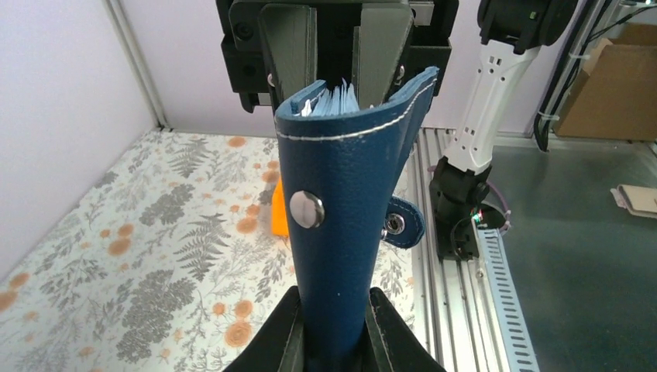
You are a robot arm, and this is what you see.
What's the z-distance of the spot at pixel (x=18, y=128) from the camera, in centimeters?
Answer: 58.2
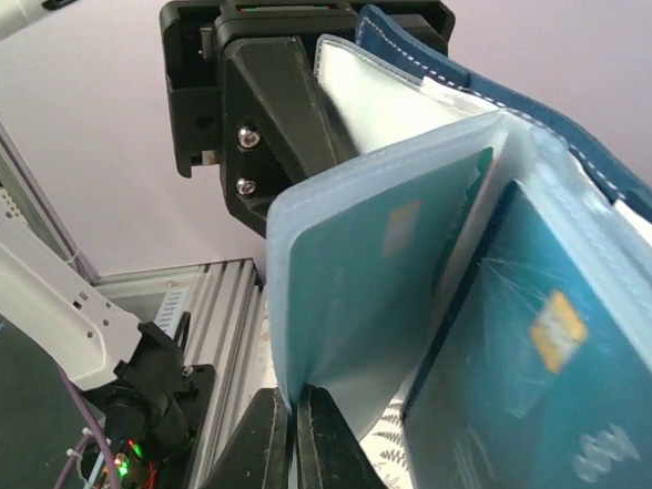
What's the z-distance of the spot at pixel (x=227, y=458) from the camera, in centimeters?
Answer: 6.4
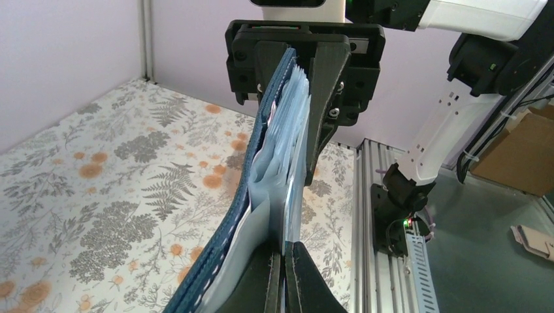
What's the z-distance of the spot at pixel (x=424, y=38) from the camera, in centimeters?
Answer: 69.3
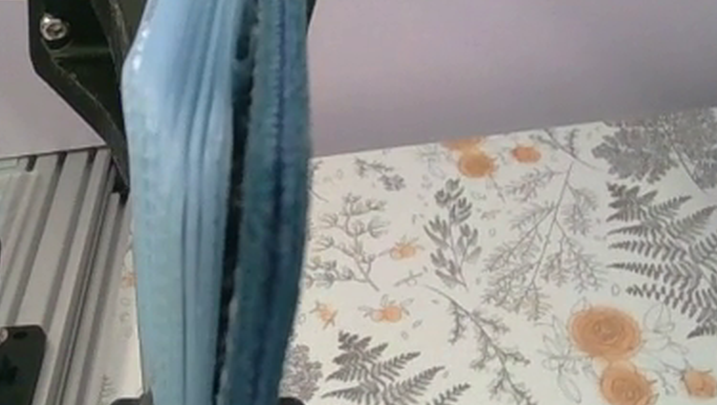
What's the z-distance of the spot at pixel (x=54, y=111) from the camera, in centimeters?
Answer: 70.2
